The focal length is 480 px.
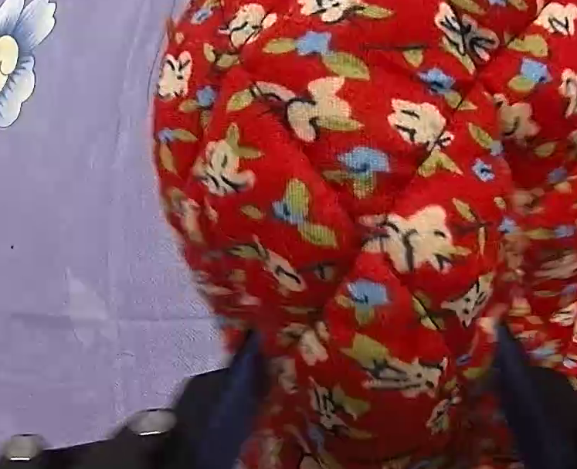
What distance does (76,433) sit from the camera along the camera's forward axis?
292mm

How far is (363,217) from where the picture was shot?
8.3cm

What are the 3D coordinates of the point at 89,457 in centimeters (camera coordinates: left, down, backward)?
(3.8, 4.0, -7.4)

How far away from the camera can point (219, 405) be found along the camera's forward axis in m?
0.087

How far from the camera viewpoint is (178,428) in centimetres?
8.1

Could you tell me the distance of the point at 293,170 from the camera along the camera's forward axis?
84mm

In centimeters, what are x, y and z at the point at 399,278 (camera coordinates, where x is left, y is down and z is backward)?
(-1.9, 0.8, -8.1)

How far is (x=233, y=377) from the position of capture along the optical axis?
0.307ft

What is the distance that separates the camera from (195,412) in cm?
8.5

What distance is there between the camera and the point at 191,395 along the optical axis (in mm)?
89

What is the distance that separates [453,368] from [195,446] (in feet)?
0.171

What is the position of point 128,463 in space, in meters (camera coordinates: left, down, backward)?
(0.029, 0.040, -0.073)

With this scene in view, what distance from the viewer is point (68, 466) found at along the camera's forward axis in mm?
72
